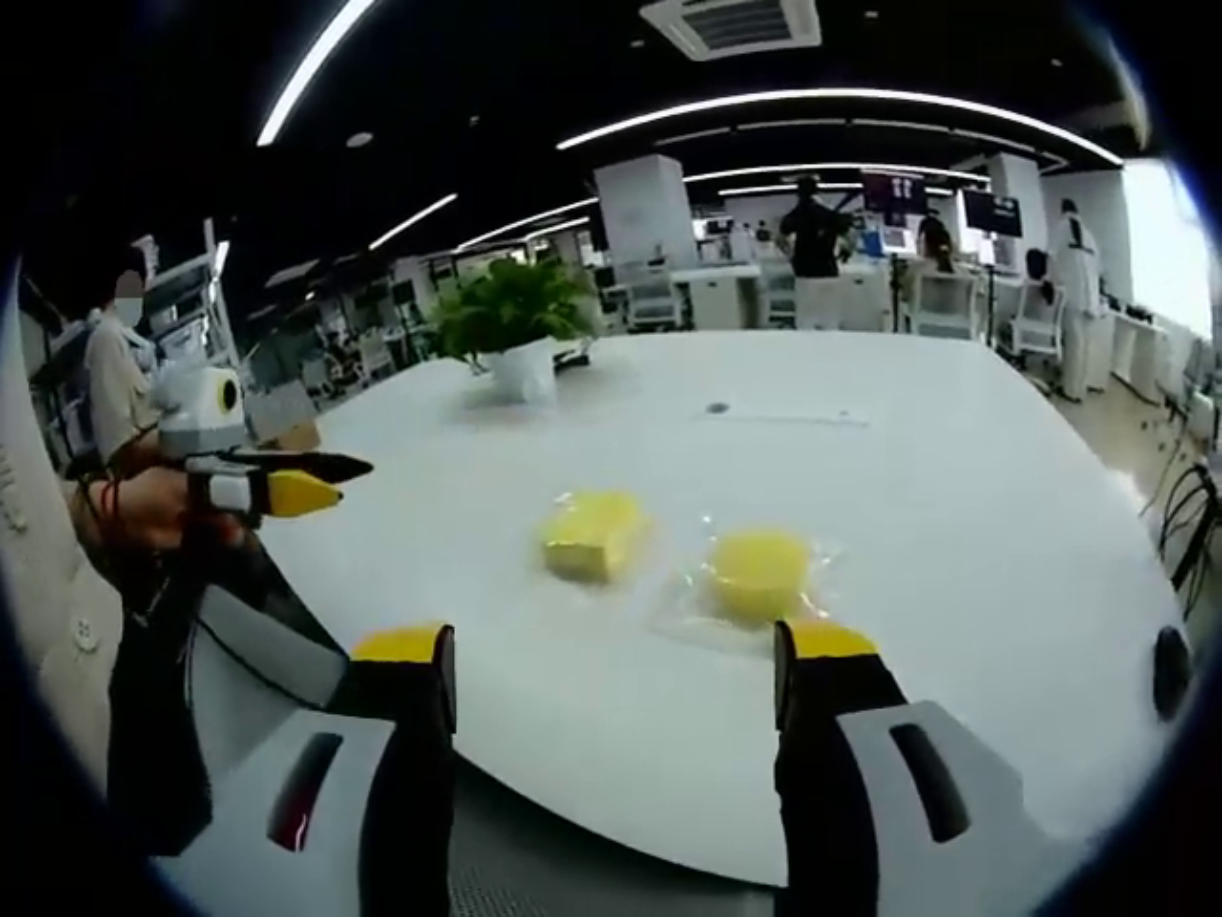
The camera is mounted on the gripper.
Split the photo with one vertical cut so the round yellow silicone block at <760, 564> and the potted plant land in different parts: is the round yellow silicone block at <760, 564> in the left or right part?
Right.
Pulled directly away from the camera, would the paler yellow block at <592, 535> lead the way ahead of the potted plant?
No.
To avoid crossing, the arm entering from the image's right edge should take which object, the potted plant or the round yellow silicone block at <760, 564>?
The round yellow silicone block.
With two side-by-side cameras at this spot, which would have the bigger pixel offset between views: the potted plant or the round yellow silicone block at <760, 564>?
The round yellow silicone block.
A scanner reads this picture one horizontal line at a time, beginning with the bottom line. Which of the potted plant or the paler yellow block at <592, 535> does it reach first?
The paler yellow block.
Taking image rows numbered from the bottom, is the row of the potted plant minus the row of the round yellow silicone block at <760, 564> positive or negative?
Positive.
